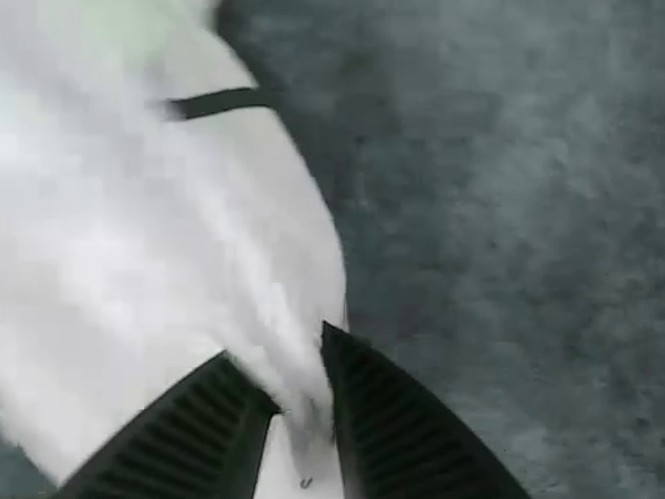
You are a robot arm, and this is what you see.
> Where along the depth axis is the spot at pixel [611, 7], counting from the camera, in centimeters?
~13.7 cm
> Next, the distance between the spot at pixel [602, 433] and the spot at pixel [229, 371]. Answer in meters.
~0.111 m
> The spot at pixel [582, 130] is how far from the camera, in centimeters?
~14.5 cm
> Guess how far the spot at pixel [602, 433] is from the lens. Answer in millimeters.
~166 mm
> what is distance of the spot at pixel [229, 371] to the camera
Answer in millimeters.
~114 mm
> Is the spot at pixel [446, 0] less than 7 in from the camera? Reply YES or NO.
YES
